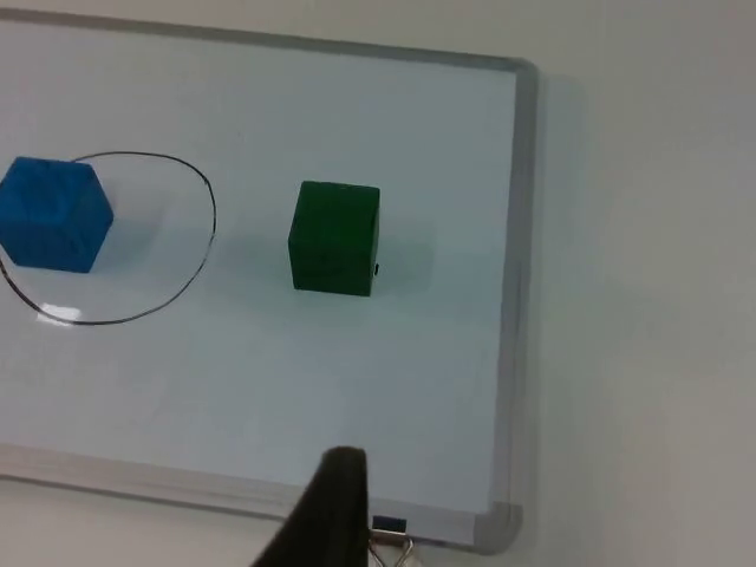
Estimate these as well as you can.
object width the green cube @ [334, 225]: 5.1 cm
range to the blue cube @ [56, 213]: 42.4 cm
